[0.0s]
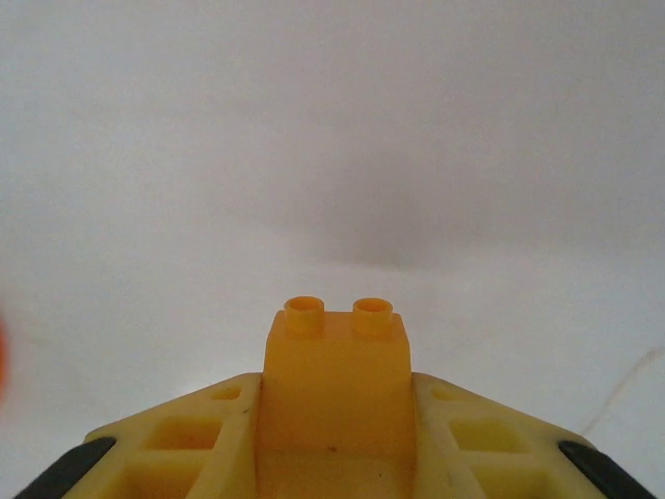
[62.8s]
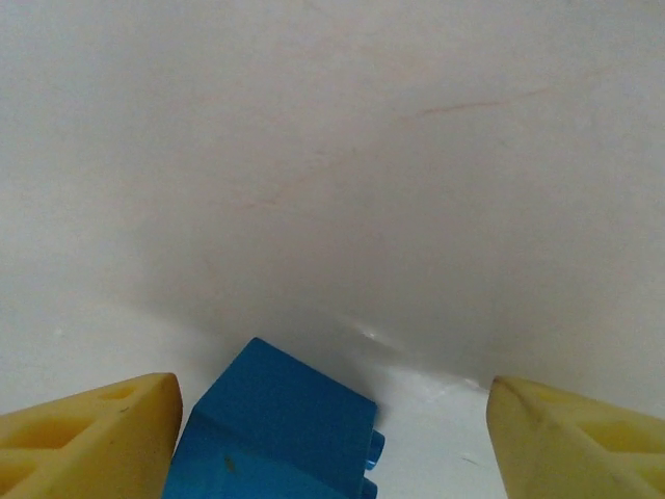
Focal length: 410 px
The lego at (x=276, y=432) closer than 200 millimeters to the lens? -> Yep
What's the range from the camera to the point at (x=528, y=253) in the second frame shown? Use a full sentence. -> The scene depth at the point at (x=528, y=253) in the second frame shown is 90 millimeters.
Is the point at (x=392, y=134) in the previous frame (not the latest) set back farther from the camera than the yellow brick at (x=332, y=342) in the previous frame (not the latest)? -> Yep
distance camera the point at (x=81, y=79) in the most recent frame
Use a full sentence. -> The point at (x=81, y=79) in the most recent frame sits 104 millimeters from the camera.
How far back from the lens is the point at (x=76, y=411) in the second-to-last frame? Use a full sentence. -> The range from the camera to the point at (x=76, y=411) in the second-to-last frame is 175 millimeters.
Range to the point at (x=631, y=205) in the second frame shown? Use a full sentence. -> From where the picture was taken, the point at (x=631, y=205) in the second frame shown is about 83 millimeters away.
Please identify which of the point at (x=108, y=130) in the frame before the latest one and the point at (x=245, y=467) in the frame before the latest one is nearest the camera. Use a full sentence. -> Of the point at (x=108, y=130) in the frame before the latest one and the point at (x=245, y=467) in the frame before the latest one, nearest the camera position is the point at (x=245, y=467) in the frame before the latest one.
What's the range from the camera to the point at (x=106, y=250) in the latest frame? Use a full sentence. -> The point at (x=106, y=250) in the latest frame is at a depth of 116 millimeters.
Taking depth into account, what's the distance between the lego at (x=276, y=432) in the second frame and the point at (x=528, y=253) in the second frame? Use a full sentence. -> In the real scene, the lego at (x=276, y=432) in the second frame and the point at (x=528, y=253) in the second frame are separated by 67 millimeters, point to point.
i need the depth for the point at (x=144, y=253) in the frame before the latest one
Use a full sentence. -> Relative to the camera, the point at (x=144, y=253) in the frame before the latest one sits at a depth of 160 millimeters.
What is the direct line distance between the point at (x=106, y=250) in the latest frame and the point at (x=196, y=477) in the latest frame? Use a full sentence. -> Measured point to point, the point at (x=106, y=250) in the latest frame and the point at (x=196, y=477) in the latest frame are 68 millimeters apart.
